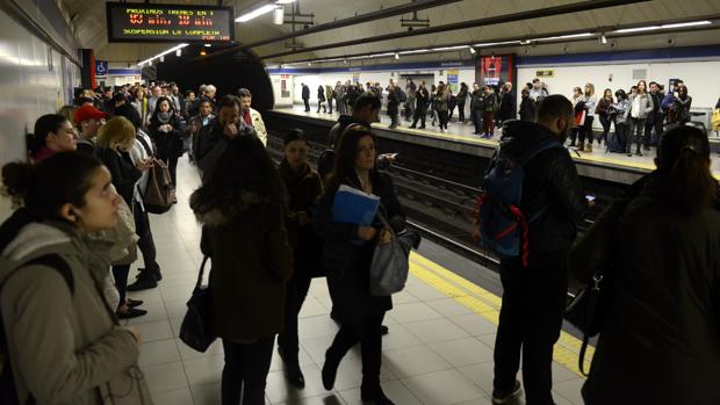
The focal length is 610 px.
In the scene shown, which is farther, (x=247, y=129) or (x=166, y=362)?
(x=247, y=129)

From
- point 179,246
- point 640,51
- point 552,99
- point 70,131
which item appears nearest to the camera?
point 552,99

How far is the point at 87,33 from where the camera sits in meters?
22.1

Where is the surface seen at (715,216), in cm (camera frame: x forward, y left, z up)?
(215, -125, -5)

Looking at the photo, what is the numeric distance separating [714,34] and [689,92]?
2.05 metres

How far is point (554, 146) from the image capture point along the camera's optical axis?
3217mm

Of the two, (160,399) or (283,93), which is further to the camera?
(283,93)

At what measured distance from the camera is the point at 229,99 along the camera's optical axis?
4.88 metres

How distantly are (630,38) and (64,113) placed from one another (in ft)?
58.6

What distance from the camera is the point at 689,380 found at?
220 cm

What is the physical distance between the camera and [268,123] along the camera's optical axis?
36.2 m

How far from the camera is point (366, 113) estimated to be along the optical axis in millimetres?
4605

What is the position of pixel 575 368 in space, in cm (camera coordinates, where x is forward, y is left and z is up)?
(414, -146, -112)

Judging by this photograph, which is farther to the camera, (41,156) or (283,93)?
(283,93)

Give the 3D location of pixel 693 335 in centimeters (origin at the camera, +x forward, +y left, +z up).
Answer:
(218, -119, -48)

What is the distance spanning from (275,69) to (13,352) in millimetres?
43025

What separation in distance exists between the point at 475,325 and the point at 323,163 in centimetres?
182

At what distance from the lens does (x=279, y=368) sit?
4.09 metres

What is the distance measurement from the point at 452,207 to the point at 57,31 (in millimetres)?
7891

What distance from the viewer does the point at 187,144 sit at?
10586 mm

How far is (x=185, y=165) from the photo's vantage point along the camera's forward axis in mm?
14141

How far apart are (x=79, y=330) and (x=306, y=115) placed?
108 feet

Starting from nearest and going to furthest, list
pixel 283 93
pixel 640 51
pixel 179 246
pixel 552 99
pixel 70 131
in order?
pixel 552 99
pixel 70 131
pixel 179 246
pixel 640 51
pixel 283 93
